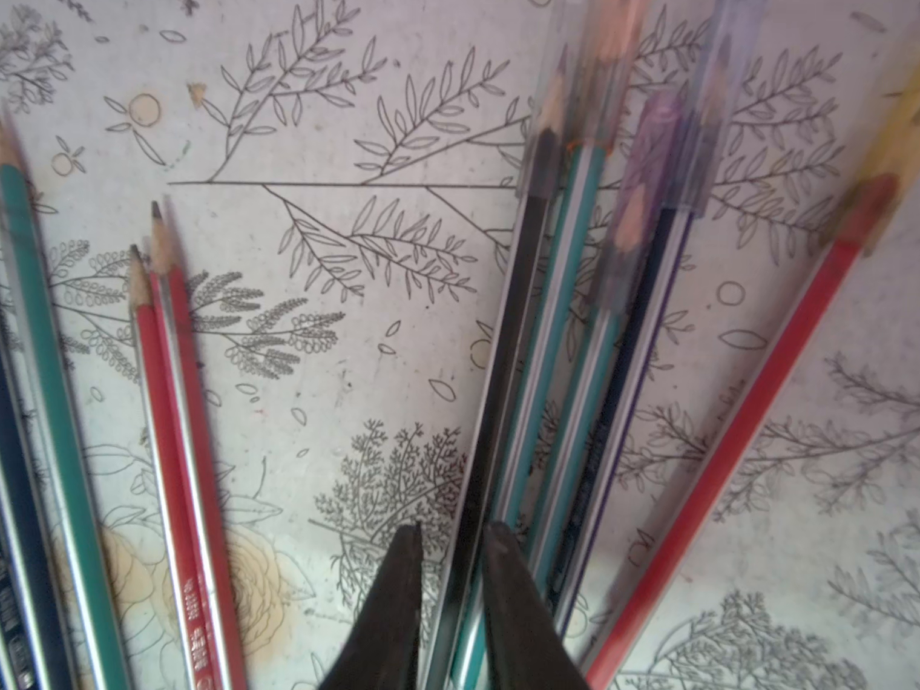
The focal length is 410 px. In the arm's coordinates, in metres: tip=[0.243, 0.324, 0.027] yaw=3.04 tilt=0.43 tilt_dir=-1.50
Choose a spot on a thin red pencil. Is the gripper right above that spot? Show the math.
Thin red pencil: pixel (168, 282)
Spot straight below the gripper: (455, 526)
Offset right in the picture ≈ -0.073 m
Offset up in the picture ≈ 0.059 m
Picture right, in the arm's axes = (cos(yaw), sin(yaw)) = (cos(3.04), sin(3.04)) = (-0.995, 0.101)
Picture up, in the arm's axes = (-sin(yaw), cos(yaw)) = (-0.101, -0.995)
Move = offset right × picture right + offset up × picture up = -0.073 × (-0.995, 0.101) + 0.059 × (-0.101, -0.995) = (0.067, -0.066) m
New position = tip + move = (0.243, 0.324) + (0.067, -0.066) = (0.310, 0.258) m
Length of the move = √(0.067² + (-0.066)²) = 0.094 m
Lined up (within 0.02 m)? 0.094 ≥ 0.02, so no
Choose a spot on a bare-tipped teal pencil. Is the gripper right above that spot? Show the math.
Bare-tipped teal pencil: pixel (3, 164)
Spot straight below the gripper: (455, 526)
Offset right in the picture ≈ -0.118 m
Offset up in the picture ≈ 0.087 m
Picture right, in the arm's axes = (cos(yaw), sin(yaw)) = (cos(3.04), sin(3.04)) = (-0.995, 0.101)
Picture up, in the arm's axes = (-sin(yaw), cos(yaw)) = (-0.101, -0.995)
Move = offset right × picture right + offset up × picture up = -0.118 × (-0.995, 0.101) + 0.087 × (-0.101, -0.995) = (0.109, -0.098) m
New position = tip + move = (0.243, 0.324) + (0.109, -0.098) = (0.352, 0.226) m
Length of the move = √(0.109² + (-0.098)²) = 0.147 m
Lined up (within 0.02 m)? 0.147 ≥ 0.02, so no
